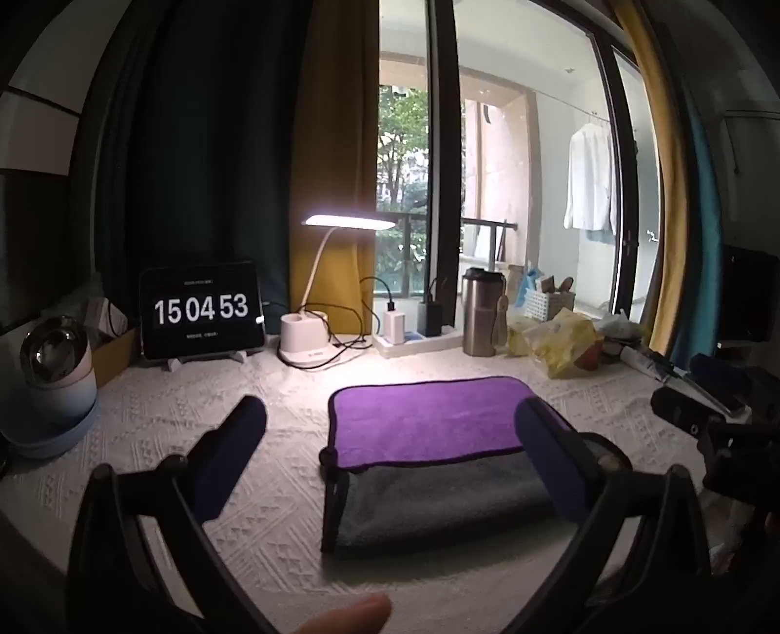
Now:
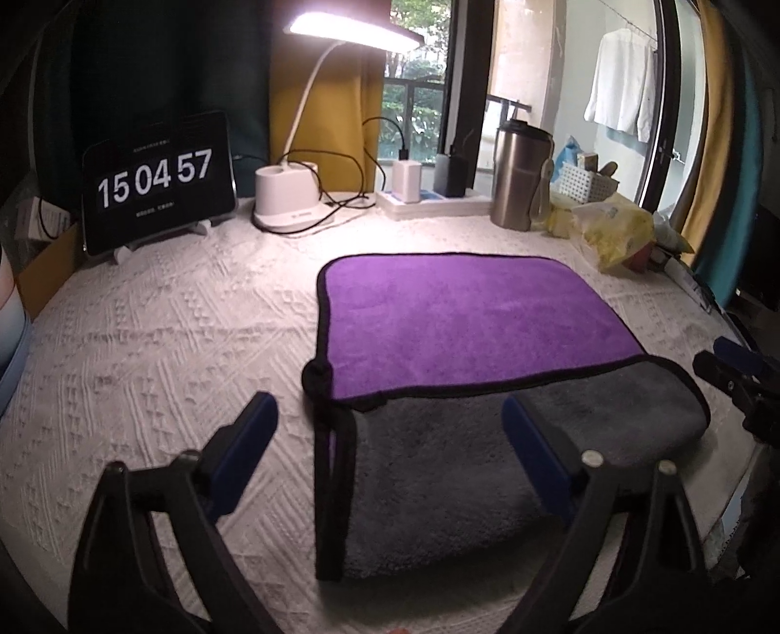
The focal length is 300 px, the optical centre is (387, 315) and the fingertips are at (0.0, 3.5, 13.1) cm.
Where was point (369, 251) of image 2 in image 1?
[365, 383]
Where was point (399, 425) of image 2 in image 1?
[375, 478]
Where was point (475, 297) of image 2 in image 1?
[436, 412]
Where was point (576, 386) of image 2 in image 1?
[498, 460]
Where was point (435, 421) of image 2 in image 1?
[396, 478]
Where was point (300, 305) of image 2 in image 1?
[317, 418]
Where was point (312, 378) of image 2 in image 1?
[325, 456]
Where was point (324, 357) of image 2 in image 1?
[333, 446]
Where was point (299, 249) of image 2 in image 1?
[315, 381]
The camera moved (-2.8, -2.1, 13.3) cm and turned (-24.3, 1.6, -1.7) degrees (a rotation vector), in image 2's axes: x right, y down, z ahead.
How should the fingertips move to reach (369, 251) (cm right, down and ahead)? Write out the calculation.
In image 1: (365, 383)
Lens distortion: small
Without the rotation = (365, 383) rotated by (24.3, -1.6, 1.7) degrees = (356, 253)
Disparity in x = 356 - 369 = -13 px
Pixels from centre = 356 - 387 = -31 px
Depth = (focal length * move right - pixels from centre * move ahead) / disparity = (300 * (-2.8) - (-31) * 13.3) / (-13) = (-840 - (-412.3)) / (-13) = -427.7 / (-13) = 32.9 cm
Right of the camera ~ -2.1 cm
Down from the camera ~ -7.2 cm
From the fingertips = (right, down, depth) - fingertips = (-2.1, -7.2, 32.9) - (0.0, 3.5, 13.1) = (-2.1, -10.7, 19.8) cm
Between the fingers? no
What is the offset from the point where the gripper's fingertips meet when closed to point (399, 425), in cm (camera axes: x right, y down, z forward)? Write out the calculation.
In image 1: (375, 478)
Lens distortion: too large to triangulate
Depth ~ 14.9 cm
Right of the camera ~ 0.6 cm
Down from the camera ~ 5.7 cm
From the fingertips = (right, down, depth) - fingertips = (0.6, 5.7, 14.9) - (0.0, 3.5, 13.1) = (0.6, 2.2, 1.8) cm
Between the fingers? no
